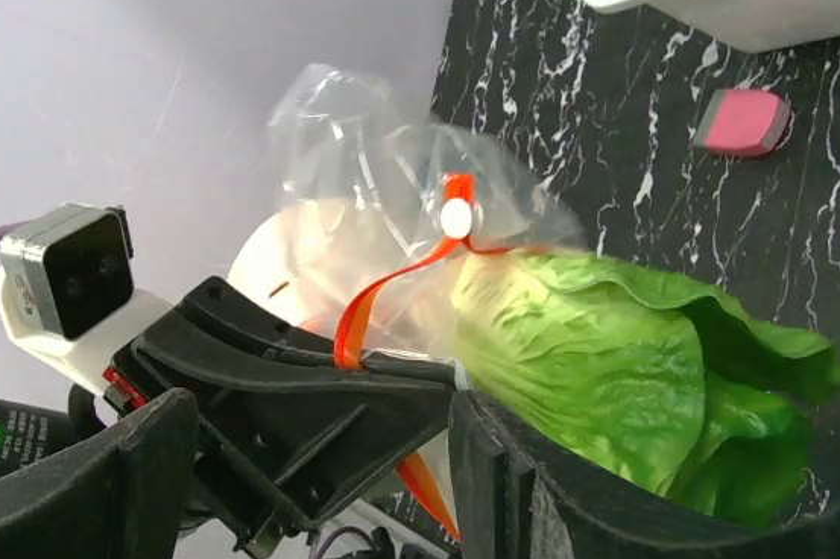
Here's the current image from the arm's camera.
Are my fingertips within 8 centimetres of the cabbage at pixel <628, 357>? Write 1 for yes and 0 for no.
0
